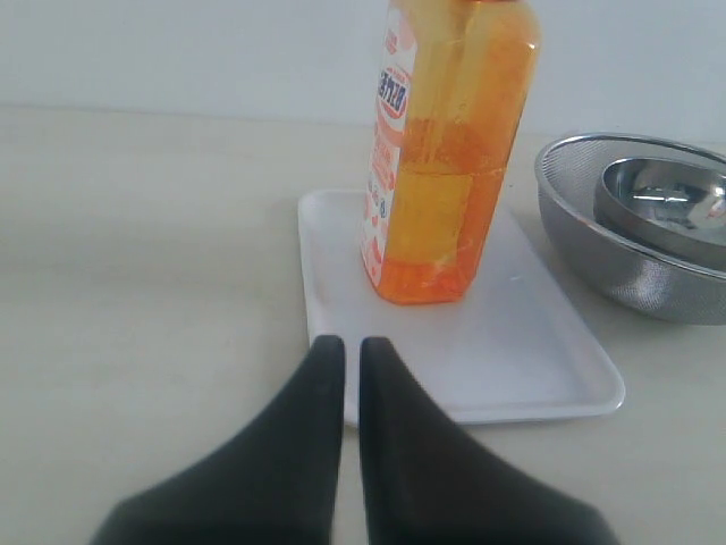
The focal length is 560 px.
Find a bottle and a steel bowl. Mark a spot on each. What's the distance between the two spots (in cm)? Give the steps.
Bottle: at (459, 57), depth ≈ 31.1 cm
Steel bowl: at (669, 288), depth ≈ 38.1 cm
Difference across the image ≈ 20.4 cm
Depth difference = 38.1 - 31.1 = 7.0 cm
Total distance = √(difference across the image² + depth difference²) = √(20.4² + 7.0²) = 21.6 cm
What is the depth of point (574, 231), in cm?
41.4
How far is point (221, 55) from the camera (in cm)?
60.5
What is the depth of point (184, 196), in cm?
50.1
